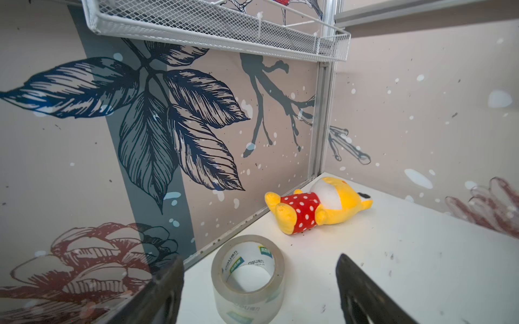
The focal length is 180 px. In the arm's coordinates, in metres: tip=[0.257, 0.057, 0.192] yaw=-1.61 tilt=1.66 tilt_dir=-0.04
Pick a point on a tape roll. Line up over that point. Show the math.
Tape roll: at (249, 277)
Going straight down, the gripper lands: below the image
Error right in the image ~ -0.015 m
Error up in the image ~ 0.132 m
Image right, in the arm's axes = (cos(yaw), sin(yaw)) = (cos(-1.61), sin(-1.61)) = (-0.039, -0.999)
Image up, in the arm's axes = (-sin(yaw), cos(yaw)) = (0.999, -0.039)
Move = error right * image right + error up * image up = -0.015 * (-0.039, -0.999) + 0.132 * (0.999, -0.039) = (0.132, 0.010) m
Target = tip + move = (0.257, 0.057) + (0.132, 0.010) = (0.389, 0.067) m
Length of the move = sqrt(0.132**2 + 0.010**2) = 0.132 m
Lined up to begin with (within 0.02 m)? 0.132 >= 0.02, so no
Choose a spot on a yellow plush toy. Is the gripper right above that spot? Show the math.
Yellow plush toy: at (317, 206)
Going straight down, the gripper lands: below the image
Error right in the image ~ 0.116 m
Error up in the image ~ 0.229 m
Image right, in the arm's axes = (cos(yaw), sin(yaw)) = (cos(-1.61), sin(-1.61)) = (-0.039, -0.999)
Image up, in the arm's axes = (-sin(yaw), cos(yaw)) = (0.999, -0.039)
Move = error right * image right + error up * image up = 0.116 * (-0.039, -0.999) + 0.229 * (0.999, -0.039) = (0.224, -0.125) m
Target = tip + move = (0.257, 0.057) + (0.224, -0.125) = (0.481, -0.068) m
Length of the move = sqrt(0.224**2 + (-0.125)**2) = 0.257 m
Lined up (within 0.02 m)? 0.257 >= 0.02, so no
